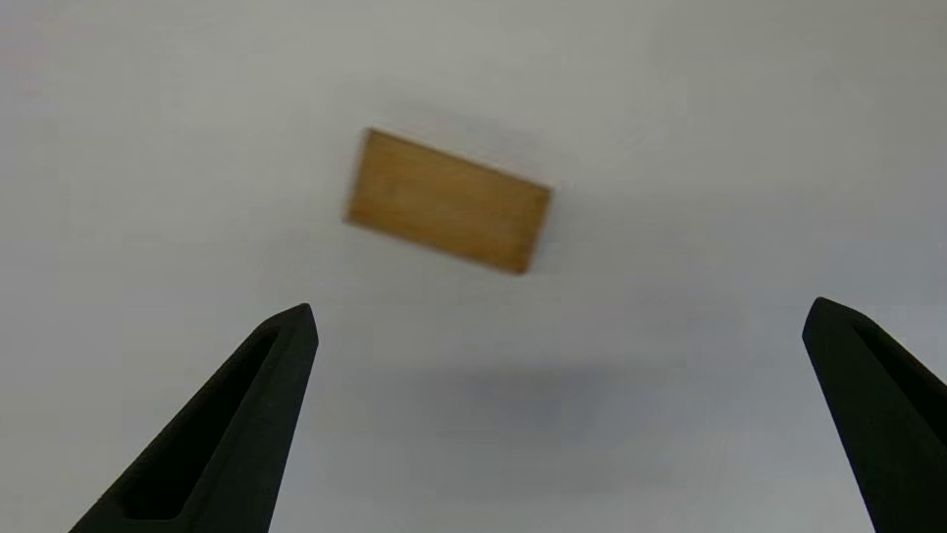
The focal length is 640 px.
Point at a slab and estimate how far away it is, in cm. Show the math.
Position in the image: (447, 200)
Opposite edges: (358, 174), (539, 231)
Apparent span = sqrt((539 - 358)^2 + (231 - 174)^2) = 190 px
Physical span: about 6.0 cm
Depth = focal length * physical span / apparent span = 640 * 6.0 / 190 = 20.2 cm
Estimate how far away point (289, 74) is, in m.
0.205
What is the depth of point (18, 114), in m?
0.198
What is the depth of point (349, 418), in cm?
23.5
